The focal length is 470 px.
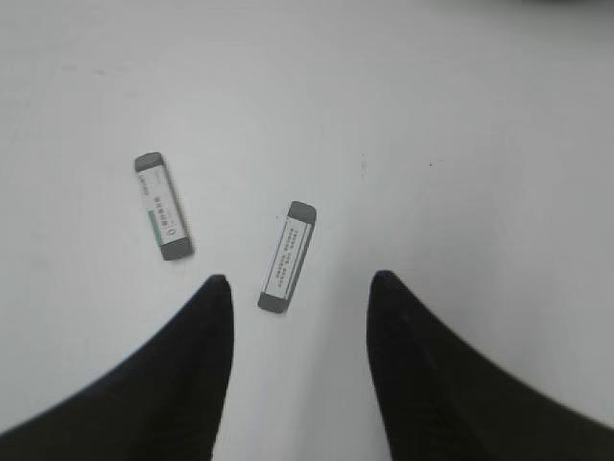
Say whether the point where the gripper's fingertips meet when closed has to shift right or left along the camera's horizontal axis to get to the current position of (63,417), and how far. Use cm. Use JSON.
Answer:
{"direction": "left", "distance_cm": 3.1}

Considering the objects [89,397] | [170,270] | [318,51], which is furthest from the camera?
[318,51]

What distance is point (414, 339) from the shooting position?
8.7 cm

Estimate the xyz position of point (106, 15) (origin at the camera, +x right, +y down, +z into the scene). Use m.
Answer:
(-0.127, -0.123, 0.297)

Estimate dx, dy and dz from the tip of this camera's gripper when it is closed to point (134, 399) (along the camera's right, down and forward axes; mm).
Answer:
(-24, 1, -53)

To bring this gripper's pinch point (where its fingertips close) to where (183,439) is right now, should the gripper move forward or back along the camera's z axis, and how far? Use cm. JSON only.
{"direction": "back", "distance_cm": 4.9}

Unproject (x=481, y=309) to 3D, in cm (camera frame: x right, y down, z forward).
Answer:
(10.1, 5.7, 27.7)

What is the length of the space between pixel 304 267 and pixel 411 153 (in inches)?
3.80

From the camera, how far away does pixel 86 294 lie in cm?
26.6

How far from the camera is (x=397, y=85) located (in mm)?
300

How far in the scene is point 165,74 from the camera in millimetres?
292

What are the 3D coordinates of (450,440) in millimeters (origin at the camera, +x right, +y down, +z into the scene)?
(19, 31, 65)

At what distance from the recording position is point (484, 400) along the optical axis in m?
0.07

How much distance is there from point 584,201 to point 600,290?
0.178 feet

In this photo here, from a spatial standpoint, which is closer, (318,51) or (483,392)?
(483,392)

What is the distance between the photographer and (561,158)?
11.69 inches

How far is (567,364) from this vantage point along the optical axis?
27.5 centimetres

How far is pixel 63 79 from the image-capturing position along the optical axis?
28.8 cm

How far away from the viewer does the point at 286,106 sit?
0.960ft

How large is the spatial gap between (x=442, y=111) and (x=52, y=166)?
0.24m

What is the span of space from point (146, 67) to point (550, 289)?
278mm

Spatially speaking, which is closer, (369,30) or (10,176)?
(10,176)

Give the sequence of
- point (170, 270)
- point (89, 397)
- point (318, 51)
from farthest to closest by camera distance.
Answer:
point (318, 51) > point (170, 270) > point (89, 397)

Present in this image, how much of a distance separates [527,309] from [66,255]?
0.27m

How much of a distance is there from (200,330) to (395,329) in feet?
0.13

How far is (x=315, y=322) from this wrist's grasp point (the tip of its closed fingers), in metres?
0.15

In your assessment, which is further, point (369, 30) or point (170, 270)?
point (369, 30)
